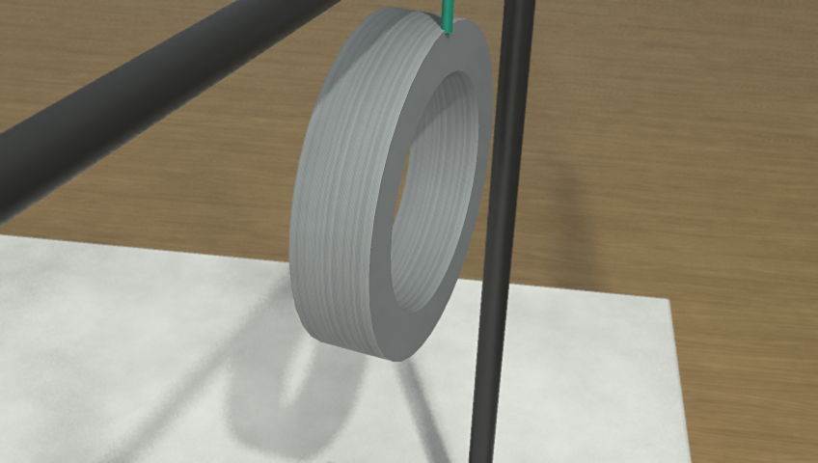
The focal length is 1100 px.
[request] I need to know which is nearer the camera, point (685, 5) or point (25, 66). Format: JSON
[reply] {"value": "point (25, 66)"}
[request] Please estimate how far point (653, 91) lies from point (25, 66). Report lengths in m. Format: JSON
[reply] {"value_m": 1.82}
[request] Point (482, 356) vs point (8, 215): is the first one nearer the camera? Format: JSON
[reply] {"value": false}
